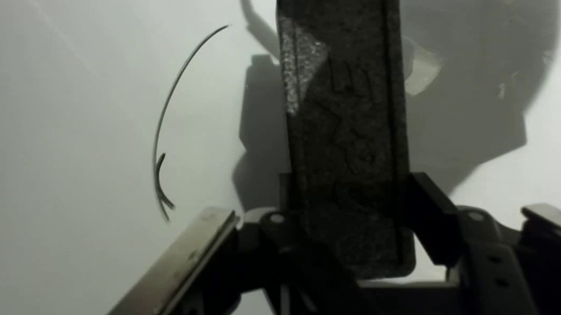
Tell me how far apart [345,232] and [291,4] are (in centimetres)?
9.3

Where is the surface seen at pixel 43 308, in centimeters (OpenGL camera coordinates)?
(-15.4, -9.8, -25.5)

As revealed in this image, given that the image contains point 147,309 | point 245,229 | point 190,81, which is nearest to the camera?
point 147,309

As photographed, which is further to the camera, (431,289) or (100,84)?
(100,84)

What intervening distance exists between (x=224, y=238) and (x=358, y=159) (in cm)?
6.8

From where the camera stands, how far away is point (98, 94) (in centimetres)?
26.0

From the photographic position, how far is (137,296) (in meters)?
0.089

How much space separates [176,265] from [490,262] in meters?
0.078

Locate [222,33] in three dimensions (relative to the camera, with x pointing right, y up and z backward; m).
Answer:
(-0.038, 0.082, -0.257)

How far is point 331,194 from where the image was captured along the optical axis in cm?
15.6

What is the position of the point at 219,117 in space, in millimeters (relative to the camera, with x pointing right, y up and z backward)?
(-39, 25, -250)

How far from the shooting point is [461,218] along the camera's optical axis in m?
0.124

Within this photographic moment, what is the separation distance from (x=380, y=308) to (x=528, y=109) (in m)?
0.203

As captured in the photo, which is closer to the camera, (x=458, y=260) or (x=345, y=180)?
(x=458, y=260)

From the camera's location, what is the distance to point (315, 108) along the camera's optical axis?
0.154m

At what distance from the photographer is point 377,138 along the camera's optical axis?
155mm

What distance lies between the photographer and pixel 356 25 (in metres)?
0.151

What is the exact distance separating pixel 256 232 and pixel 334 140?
0.053 metres

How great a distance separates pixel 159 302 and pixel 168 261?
15 millimetres

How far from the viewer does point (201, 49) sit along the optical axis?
10.05 inches

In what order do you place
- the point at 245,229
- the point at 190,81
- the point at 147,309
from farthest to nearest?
the point at 190,81, the point at 245,229, the point at 147,309

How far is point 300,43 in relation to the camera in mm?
152

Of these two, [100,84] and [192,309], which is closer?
[192,309]
